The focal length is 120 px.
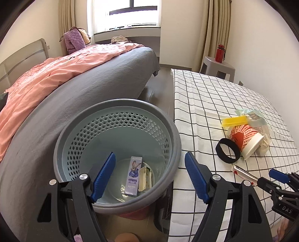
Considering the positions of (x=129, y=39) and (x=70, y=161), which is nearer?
(x=70, y=161)

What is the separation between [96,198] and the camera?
60 mm

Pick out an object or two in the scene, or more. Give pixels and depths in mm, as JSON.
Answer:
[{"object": "purple carton", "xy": [133, 178], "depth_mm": 365}]

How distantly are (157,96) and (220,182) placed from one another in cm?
120.7

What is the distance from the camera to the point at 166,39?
1.446m

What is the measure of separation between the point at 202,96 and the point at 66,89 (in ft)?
1.574

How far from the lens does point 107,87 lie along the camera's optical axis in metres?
0.412

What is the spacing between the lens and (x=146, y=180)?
14.24 inches

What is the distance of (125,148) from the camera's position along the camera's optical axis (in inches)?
15.78

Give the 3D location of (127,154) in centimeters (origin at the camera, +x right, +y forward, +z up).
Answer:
(-8.6, 42.2, -10.3)

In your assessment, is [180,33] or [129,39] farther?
[129,39]

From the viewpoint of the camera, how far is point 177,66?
1.760 metres

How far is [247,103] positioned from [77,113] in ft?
2.118

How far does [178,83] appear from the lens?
376 millimetres

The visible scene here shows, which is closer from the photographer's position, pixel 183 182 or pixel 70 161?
pixel 183 182

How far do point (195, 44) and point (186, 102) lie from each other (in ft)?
5.729

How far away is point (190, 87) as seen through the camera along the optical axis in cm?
38.4

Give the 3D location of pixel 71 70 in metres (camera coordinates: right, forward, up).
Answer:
(-0.344, 0.373, 0.253)
